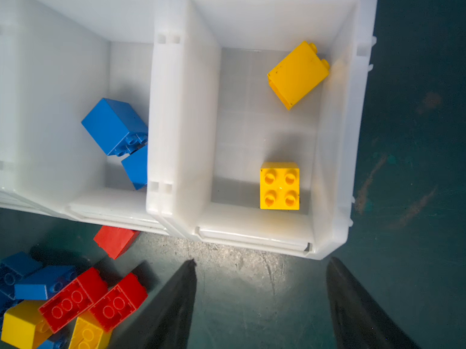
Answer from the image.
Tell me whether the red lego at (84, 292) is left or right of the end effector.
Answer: Left.
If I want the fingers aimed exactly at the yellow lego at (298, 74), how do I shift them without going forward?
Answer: Right 3.6 centimeters; up 7.0 centimeters.
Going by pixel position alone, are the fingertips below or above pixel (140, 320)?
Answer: Above.
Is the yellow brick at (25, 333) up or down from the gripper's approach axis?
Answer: Down.
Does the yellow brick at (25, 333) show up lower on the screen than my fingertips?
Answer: Yes.
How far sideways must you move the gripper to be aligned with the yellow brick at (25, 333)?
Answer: Left 24.5 centimeters.
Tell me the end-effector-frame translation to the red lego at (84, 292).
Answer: Left 18.7 centimeters; down 13.6 centimeters; forward 7.6 centimeters.
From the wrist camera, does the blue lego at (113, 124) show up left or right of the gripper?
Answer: Left.
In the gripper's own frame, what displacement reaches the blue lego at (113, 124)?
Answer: Left 12.6 centimeters; up 3.0 centimeters; forward 11.5 centimeters.
